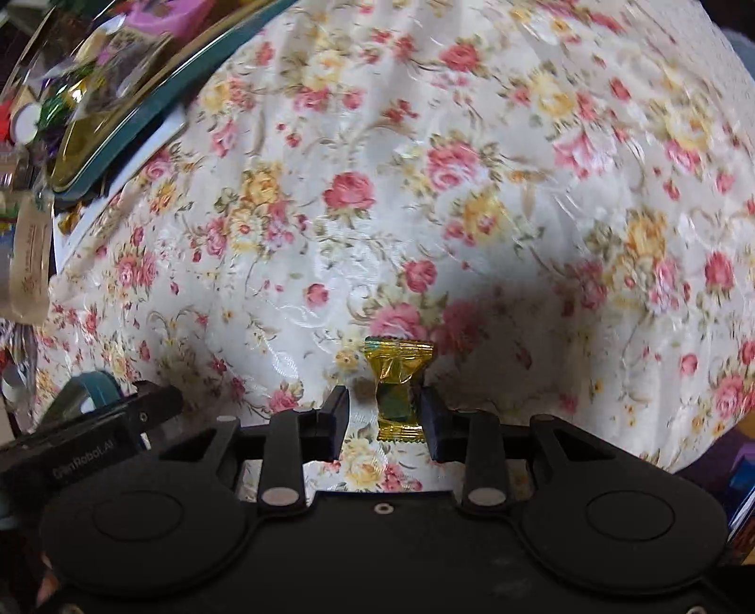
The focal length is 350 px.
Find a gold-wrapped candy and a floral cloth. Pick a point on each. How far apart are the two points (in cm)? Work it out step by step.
Gold-wrapped candy: at (397, 361), depth ≈ 14.3 cm
Floral cloth: at (515, 184), depth ≈ 15.7 cm
Offset in the image plane ≈ 10.1 cm
Depth offset = 15.7 − 14.3 = 1.4 cm
Straight-line distance = √(offset in the image plane² + depth offset²) = √(10.1² + 1.4²) = 10.2 cm
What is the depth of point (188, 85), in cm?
18.1
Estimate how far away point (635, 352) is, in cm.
14.6
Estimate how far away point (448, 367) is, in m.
0.170
